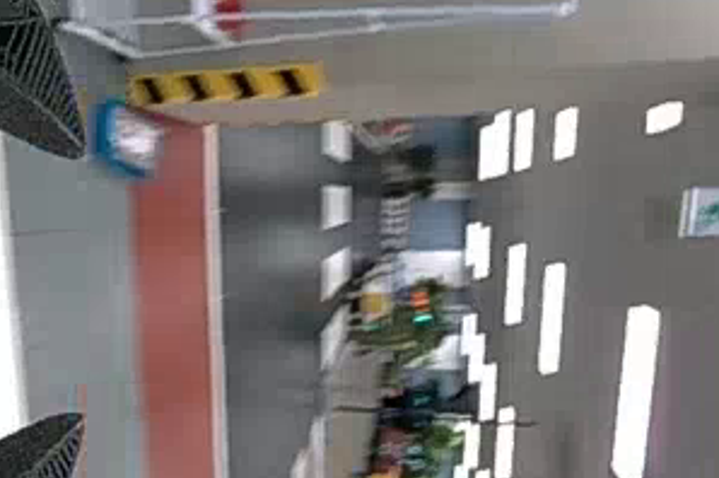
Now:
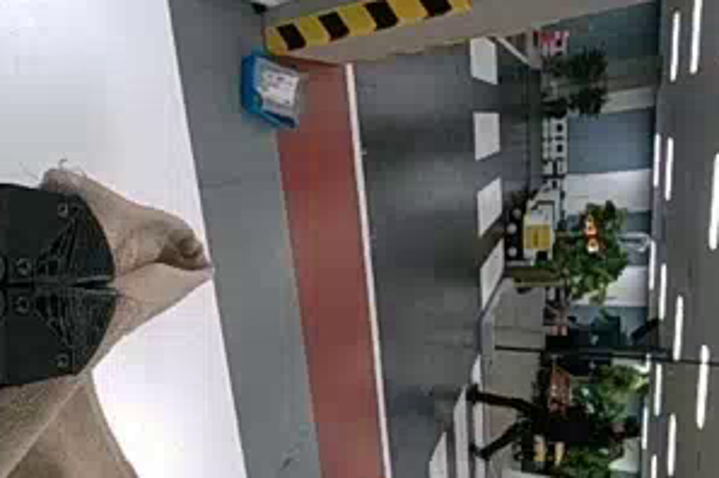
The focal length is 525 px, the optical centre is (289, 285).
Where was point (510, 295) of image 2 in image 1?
[351, 357]
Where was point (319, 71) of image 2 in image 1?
[179, 128]
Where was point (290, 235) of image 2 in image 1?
[134, 289]
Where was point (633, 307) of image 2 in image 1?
[450, 372]
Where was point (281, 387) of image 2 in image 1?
[110, 452]
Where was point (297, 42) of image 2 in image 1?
[157, 97]
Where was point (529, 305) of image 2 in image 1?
[367, 367]
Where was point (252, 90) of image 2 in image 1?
[103, 138]
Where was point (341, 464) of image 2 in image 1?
out of view
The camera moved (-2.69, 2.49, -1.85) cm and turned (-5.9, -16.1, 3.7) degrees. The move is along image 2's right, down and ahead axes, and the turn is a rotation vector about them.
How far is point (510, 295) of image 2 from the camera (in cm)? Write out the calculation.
Same point in image 1: (351, 357)
Lens distortion: small
Without the rotation = (351, 357) rotated by (5.9, 16.1, -3.7) degrees = (512, 296)
Shift in x = 512 − 510 = 2 px, too small to triangulate
Estimated depth ≈ 814.8 cm
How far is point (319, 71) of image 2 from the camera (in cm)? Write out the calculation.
Same point in image 1: (179, 128)
Lens distortion: small
Without the rotation = (179, 128) rotated by (5.9, 16.1, -3.7) degrees = (315, 74)
Shift in x = 315 − 319 = -4 px, too small to triangulate
Estimated depth ≈ 257.6 cm
